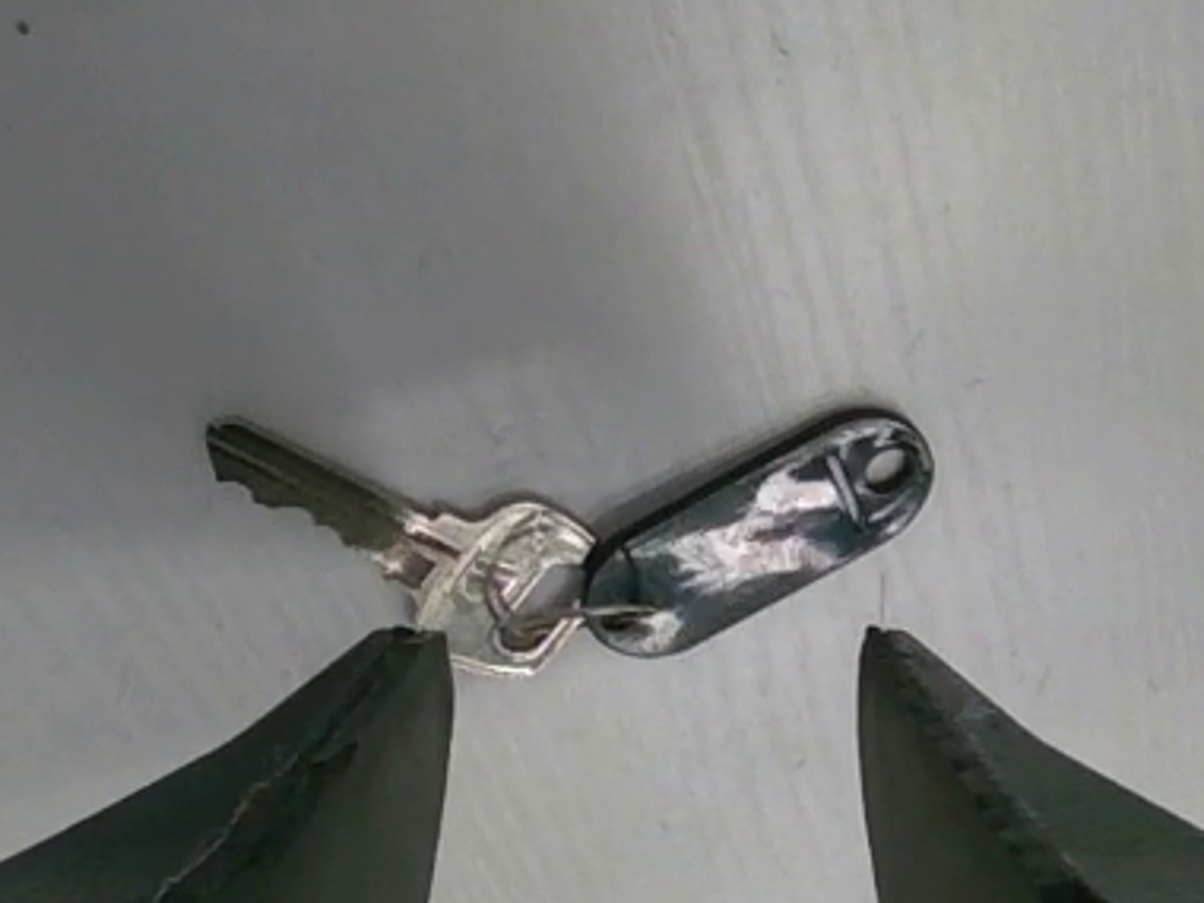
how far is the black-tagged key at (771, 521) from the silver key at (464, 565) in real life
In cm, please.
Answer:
4.0
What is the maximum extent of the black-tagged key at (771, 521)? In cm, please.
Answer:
4.8
